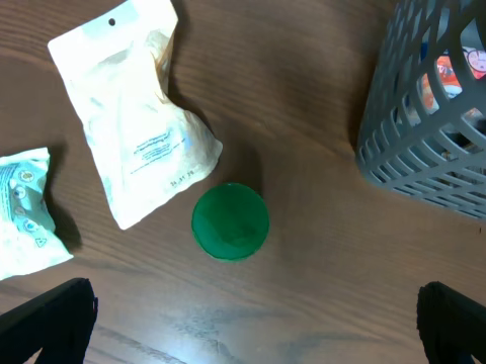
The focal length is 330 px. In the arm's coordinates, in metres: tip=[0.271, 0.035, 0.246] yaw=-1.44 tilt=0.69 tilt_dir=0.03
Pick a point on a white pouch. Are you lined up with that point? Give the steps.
White pouch: at (22, 248)
Spot straight below the gripper: (233, 270)
Offset right in the picture ≈ -0.194 m
Offset up in the picture ≈ 0.018 m
Picture right, in the arm's axes = (cos(yaw), sin(yaw)) = (cos(-1.44), sin(-1.44)) = (0.130, -0.991)
Picture up, in the arm's axes = (-sin(yaw), cos(yaw)) = (0.991, 0.130)
Move = offset right * picture right + offset up * picture up = -0.194 * (0.130, -0.991) + 0.018 * (0.991, 0.130) = (-0.007, 0.195) m
Target = tip + move = (0.271, 0.035) + (-0.007, 0.195) = (0.264, 0.230) m
Distance to move = sqrt((-0.007)^2 + 0.195^2) = 0.195 m
Lined up (within 0.02 m)? 0.195 >= 0.02, so no
